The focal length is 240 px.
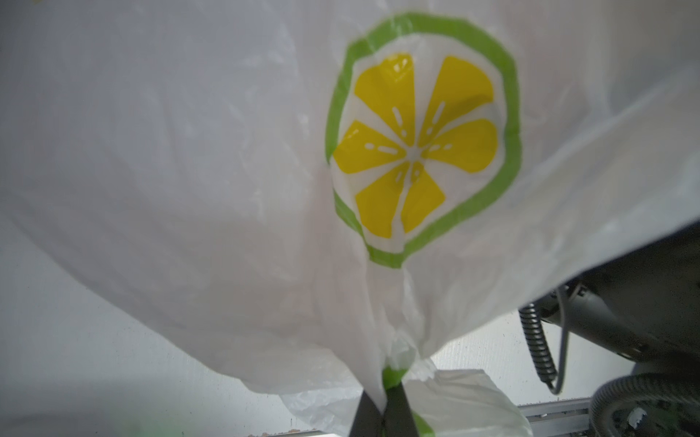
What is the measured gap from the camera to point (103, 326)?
183 mm

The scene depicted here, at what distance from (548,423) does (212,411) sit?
392mm

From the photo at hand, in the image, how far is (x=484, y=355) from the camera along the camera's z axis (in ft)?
0.962

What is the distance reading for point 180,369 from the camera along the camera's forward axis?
0.198 meters

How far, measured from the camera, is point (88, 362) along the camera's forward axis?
0.181 meters

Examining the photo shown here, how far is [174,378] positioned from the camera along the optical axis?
0.197 m

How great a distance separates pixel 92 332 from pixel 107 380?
0.116ft

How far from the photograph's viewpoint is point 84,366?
0.180 m

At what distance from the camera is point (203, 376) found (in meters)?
0.203

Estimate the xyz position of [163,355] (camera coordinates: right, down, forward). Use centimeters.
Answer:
(-16.3, 9.3, 19.5)

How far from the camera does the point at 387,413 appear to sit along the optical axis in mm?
69

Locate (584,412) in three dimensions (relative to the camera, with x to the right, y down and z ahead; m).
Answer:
(0.297, 0.231, 0.333)

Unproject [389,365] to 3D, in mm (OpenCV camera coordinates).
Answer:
(8, 45, 87)

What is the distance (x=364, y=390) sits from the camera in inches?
3.16
